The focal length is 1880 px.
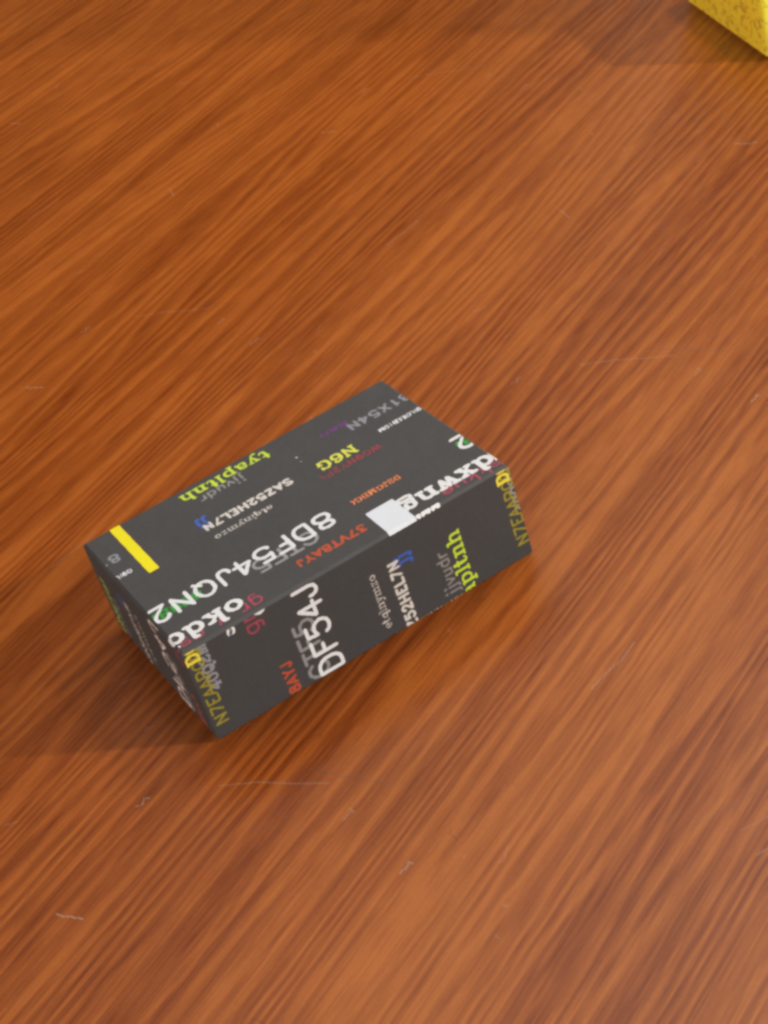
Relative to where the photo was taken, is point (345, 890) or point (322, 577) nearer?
point (345, 890)

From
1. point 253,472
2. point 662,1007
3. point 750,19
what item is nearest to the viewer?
point 662,1007

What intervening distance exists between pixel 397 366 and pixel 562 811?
227mm

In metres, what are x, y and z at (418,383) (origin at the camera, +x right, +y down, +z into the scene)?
(0.011, -0.043, 0.622)

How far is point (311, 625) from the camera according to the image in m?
0.501

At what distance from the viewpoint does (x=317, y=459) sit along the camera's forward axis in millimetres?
541

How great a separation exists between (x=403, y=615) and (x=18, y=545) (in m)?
0.156

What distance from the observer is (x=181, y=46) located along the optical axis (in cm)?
95.2

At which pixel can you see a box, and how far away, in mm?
(308,553), 505 mm

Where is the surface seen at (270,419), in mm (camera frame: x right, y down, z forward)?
(-38, -31, 630)

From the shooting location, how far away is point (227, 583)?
50.4 centimetres

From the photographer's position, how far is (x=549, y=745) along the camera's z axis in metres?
0.465

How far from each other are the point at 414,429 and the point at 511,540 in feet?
0.146

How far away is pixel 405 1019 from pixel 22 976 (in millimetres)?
101

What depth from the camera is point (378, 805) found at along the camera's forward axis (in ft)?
1.524

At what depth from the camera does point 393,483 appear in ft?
1.708

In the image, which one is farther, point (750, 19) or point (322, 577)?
point (750, 19)

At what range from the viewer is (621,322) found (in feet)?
2.028
